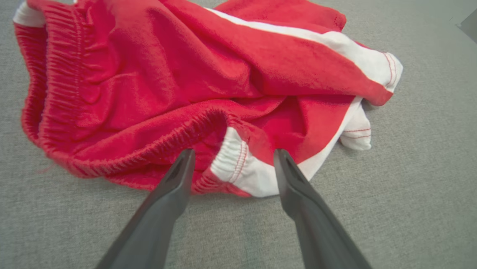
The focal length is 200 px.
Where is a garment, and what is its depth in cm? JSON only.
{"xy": [195, 75], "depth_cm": 12.4}
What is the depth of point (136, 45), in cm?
10.7
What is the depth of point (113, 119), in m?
0.117
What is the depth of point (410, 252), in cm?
15.5
